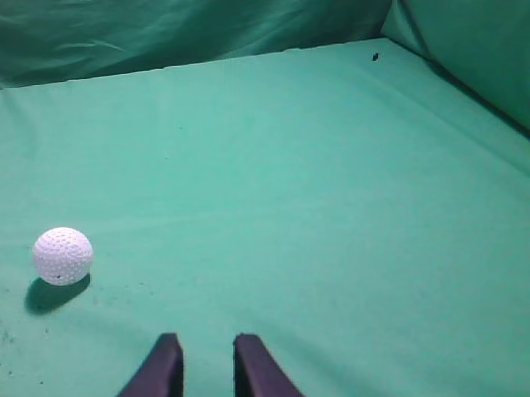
Q: please estimate depth for the ball
[A] 57.7 cm
[B] 104.8 cm
[C] 17.5 cm
[D] 31.8 cm
A: [D]
Q: is the ball thinner than 7 cm across
[A] No
[B] Yes
A: [B]
